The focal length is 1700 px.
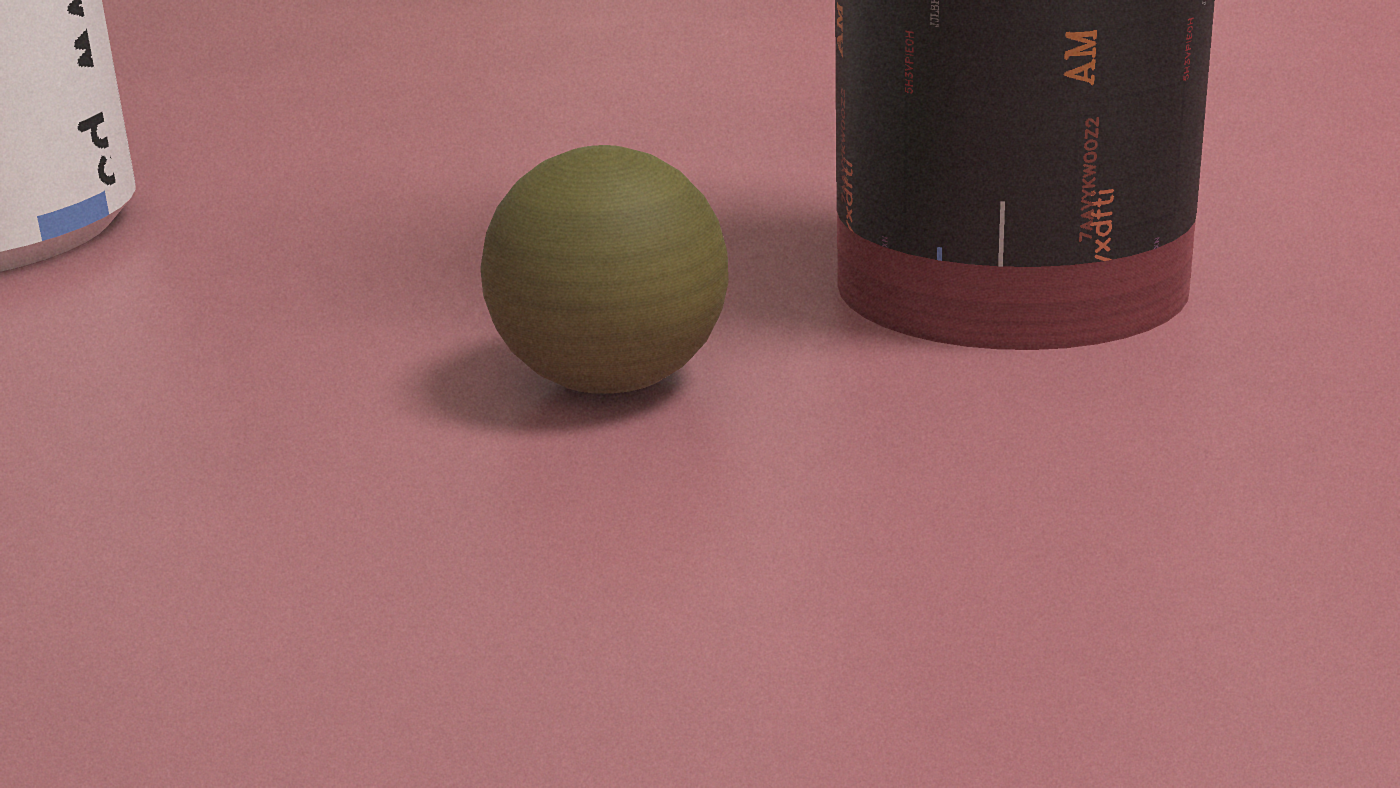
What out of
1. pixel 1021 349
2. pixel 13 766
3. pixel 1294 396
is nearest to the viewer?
pixel 13 766

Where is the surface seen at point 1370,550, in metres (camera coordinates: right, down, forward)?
(0.088, 0.021, 0.223)

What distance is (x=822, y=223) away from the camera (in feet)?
1.159

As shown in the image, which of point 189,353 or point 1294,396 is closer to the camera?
point 1294,396

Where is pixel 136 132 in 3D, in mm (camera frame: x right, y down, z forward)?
(-147, -68, 442)

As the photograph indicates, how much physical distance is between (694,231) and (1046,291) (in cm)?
6.3

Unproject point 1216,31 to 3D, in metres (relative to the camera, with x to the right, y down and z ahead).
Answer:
(0.151, -0.106, 0.498)

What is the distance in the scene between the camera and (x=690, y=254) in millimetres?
260

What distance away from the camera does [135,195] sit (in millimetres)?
391

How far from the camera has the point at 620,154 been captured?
0.265 meters

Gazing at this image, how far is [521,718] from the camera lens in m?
0.196

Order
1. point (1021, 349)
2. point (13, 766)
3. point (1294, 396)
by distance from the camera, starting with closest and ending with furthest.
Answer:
point (13, 766) → point (1294, 396) → point (1021, 349)

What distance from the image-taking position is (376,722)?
0.197 meters

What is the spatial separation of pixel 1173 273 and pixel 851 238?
0.056 metres

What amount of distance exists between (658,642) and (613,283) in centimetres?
6.6

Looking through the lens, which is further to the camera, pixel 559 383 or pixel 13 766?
pixel 559 383

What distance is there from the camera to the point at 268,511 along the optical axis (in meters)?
0.246

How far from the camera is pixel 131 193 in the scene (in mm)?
370

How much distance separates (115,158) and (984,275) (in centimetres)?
19.0

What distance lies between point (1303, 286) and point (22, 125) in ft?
0.810

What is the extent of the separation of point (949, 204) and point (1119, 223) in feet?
0.093

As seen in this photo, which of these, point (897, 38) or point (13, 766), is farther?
point (897, 38)

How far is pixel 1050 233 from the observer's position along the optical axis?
0.280 m
